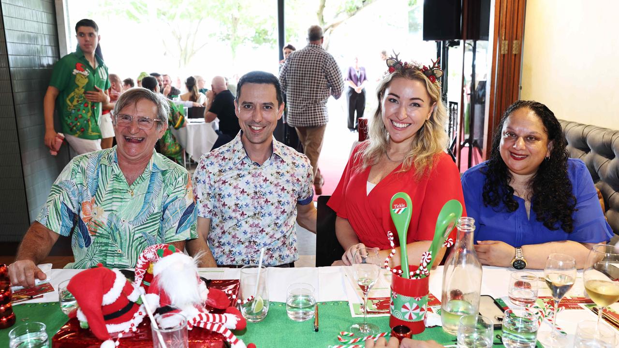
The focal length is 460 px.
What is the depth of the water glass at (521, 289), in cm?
138.4
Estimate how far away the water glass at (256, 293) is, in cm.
129.3
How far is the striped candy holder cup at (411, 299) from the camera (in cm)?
120.7
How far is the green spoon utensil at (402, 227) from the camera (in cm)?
123.7
